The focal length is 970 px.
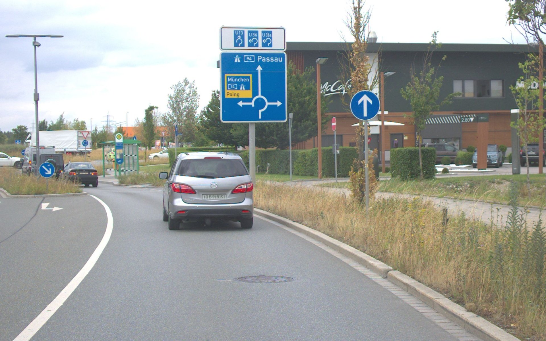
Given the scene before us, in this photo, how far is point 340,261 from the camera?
1408 centimetres

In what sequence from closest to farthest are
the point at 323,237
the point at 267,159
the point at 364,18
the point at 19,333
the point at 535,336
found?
the point at 535,336, the point at 19,333, the point at 323,237, the point at 364,18, the point at 267,159

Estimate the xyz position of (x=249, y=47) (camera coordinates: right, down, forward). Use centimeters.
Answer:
(-79, -440, 3594)

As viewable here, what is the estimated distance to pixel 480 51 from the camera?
76775 mm

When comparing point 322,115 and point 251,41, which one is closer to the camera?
point 251,41

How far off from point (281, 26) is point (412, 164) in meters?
8.89

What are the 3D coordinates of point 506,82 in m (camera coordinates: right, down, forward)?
(19.30, -6.87, 79.76)

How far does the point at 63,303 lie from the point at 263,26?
27023 mm

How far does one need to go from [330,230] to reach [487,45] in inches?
2437

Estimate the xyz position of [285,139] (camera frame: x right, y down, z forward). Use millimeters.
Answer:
(851, -1550, 56324)

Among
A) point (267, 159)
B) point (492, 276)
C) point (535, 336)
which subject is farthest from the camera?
point (267, 159)

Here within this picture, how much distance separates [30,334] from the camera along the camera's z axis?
27.3ft

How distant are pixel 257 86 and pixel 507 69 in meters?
48.0

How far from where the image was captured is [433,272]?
36.5ft

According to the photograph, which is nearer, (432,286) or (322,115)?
(432,286)

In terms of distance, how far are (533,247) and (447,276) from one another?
0.99 m

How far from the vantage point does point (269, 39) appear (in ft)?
118

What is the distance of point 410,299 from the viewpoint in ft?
33.8

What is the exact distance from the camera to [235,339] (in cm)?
804

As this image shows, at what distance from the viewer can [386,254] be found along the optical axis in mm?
13822

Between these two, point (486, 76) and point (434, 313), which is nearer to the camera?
point (434, 313)

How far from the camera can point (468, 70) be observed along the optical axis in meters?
78.3

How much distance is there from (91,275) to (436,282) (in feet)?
15.1
